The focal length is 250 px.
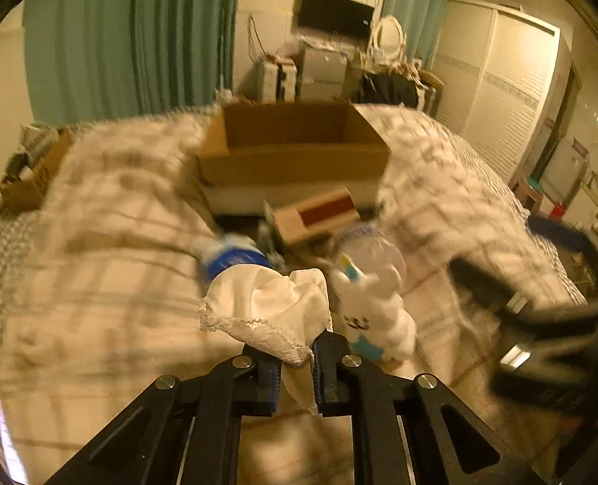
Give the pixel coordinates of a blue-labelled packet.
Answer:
(234, 258)

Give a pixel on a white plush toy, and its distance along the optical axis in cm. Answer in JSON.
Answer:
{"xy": [378, 318], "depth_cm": 14.6}

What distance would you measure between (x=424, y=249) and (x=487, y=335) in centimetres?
10.7

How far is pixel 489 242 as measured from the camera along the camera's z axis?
0.630ft

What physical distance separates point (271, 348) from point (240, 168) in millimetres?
213

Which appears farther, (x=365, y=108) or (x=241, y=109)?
(x=365, y=108)

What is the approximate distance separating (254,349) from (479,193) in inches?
15.03

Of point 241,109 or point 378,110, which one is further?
point 378,110

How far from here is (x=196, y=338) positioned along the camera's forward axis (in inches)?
5.34

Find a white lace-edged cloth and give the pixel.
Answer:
(267,306)

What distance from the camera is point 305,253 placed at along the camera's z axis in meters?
0.278

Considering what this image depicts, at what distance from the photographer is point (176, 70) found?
166.4cm

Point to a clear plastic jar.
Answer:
[374, 249]

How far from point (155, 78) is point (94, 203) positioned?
2308 millimetres

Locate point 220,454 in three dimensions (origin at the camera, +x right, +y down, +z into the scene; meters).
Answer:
(-0.016, 0.044, 0.036)

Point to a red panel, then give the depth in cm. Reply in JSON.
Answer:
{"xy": [315, 217], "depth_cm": 21.9}

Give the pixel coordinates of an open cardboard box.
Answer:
(295,145)

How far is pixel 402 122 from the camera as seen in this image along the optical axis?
0.480 metres

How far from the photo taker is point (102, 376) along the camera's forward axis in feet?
0.299

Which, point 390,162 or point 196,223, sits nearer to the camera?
point 196,223

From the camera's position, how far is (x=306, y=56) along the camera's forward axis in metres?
1.630

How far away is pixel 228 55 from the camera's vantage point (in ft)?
5.702

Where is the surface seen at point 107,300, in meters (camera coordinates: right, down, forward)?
(-0.135, 0.040, 0.133)
